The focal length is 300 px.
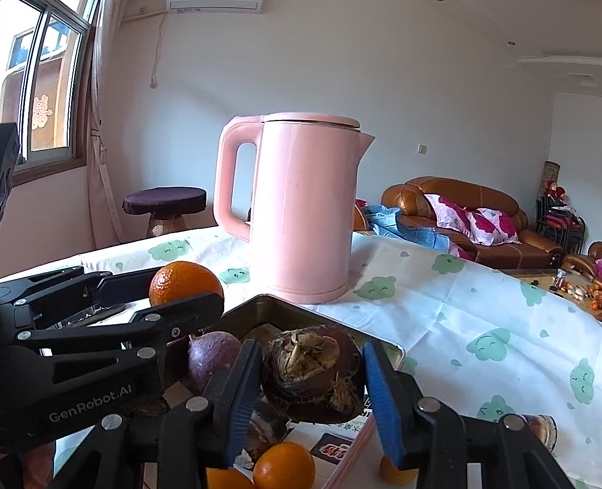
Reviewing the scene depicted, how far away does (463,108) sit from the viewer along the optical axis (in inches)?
103.79

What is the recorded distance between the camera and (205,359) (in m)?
0.186

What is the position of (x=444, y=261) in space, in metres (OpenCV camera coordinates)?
(0.207, 0.021, 0.390)

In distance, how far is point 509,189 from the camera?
3086 mm

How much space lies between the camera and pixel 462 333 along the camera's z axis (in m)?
0.309

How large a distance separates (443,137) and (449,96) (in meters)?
0.482

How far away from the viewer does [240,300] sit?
35.5 centimetres

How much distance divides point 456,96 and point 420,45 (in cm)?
68.0

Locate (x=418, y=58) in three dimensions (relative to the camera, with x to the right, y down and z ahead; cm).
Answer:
(114.4, -190.3, 236.8)

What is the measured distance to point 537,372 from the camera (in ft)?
0.747

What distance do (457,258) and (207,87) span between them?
7.696 feet

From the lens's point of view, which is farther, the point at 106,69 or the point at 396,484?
the point at 106,69

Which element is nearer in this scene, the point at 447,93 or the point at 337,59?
the point at 337,59

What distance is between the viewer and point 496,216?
248.5cm

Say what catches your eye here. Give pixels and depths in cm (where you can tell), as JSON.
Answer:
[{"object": "small orange", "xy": [396, 471]}, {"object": "dark brown scaly fruit", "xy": [312, 380], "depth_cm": 9.8}]

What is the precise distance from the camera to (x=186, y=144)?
2180 mm

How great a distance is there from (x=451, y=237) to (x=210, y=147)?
198.6 cm

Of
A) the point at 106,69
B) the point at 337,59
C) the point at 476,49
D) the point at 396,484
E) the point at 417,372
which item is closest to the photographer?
the point at 396,484
